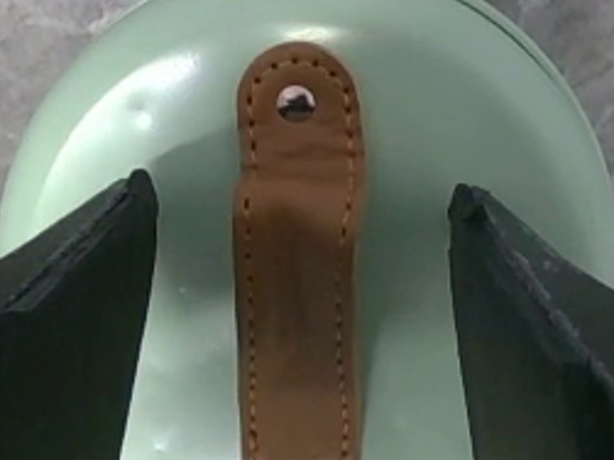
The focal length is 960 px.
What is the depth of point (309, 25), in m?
0.15
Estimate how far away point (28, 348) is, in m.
0.09
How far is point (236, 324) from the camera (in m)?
0.15
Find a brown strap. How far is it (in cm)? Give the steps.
Location: (302, 133)
Edge pixels: (238, 291), (353, 291)
Size in the image = 353 − 238 = 115 px
True size ≈ 1.7 cm
Distance from the camera = focal length × true size / size in the image = 960 × 1.7 / 115 = 14.2 cm
